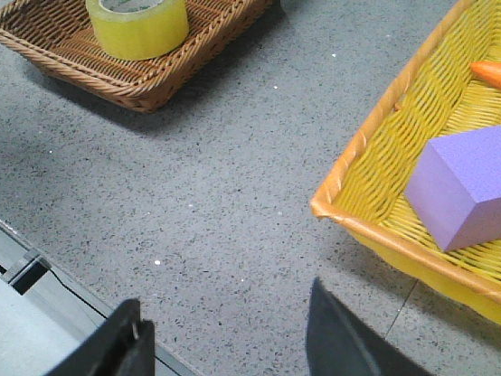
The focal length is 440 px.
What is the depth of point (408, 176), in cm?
37.4
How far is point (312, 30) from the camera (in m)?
0.546
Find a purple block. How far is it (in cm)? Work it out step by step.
Pixel: (466, 186)
Endpoints: (458, 134), (458, 249)
Size in pixels = 249 - 134 = 115 px
Actual size ~ 8.3 cm
Depth = focal length * actual size / size in pixels = 440 * 8.3 / 115 = 31.8 cm
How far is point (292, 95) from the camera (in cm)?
47.9
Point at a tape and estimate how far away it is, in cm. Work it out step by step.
Pixel: (137, 25)
Endpoints: (93, 30), (189, 30)
Size in pixels = 189 - 93 = 96 px
Actual size ~ 10.9 cm
Depth = focal length * actual size / size in pixels = 440 * 10.9 / 96 = 50.0 cm
